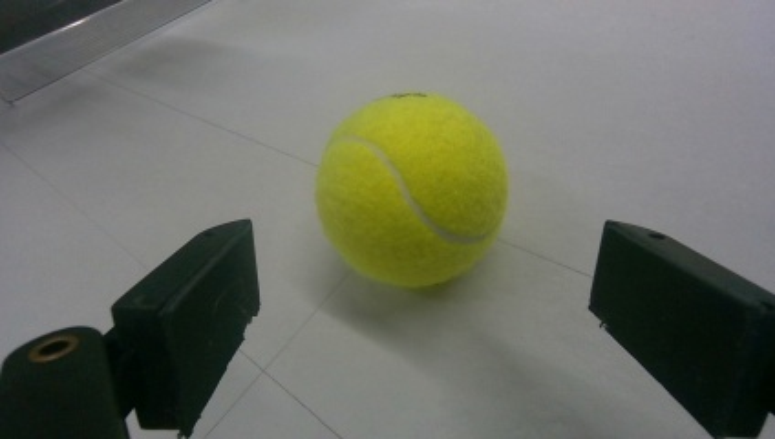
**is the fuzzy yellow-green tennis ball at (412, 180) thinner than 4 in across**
yes

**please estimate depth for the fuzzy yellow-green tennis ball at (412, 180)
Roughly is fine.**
0.11 m or so.

